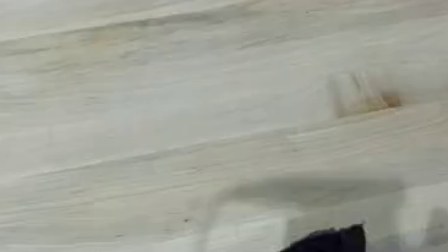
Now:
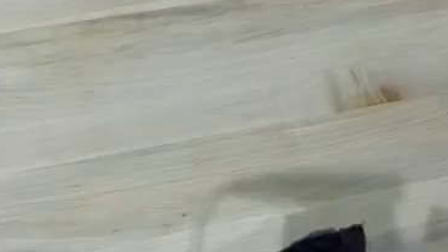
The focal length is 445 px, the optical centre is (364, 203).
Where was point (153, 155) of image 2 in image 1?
[156, 161]
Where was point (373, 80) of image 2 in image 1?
[375, 85]
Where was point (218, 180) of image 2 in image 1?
[220, 185]
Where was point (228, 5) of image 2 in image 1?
[230, 12]
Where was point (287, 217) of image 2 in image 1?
[289, 221]
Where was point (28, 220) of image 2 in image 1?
[32, 226]
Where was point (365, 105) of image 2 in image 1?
[366, 111]
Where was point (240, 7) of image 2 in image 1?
[243, 14]
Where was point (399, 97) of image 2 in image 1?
[400, 102]
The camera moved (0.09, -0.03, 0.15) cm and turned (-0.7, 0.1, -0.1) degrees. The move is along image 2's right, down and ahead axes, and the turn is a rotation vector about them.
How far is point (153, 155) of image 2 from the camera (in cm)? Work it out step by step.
Same point in image 1: (156, 161)
Lens distortion: small
Without the rotation = (156, 161) rotated by (0.7, -0.1, 0.1) degrees = (155, 155)
Disparity in x = 155 − 153 = 2 px, too small to triangulate
Depth by eye ≈ 46.1 cm
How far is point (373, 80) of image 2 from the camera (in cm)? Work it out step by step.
Same point in image 1: (375, 85)
Lens distortion: small
Without the rotation = (375, 85) rotated by (0.7, -0.1, 0.1) degrees = (374, 79)
Disparity in x = 374 − 373 = 1 px, too small to triangulate
Depth by eye ≈ 48.7 cm
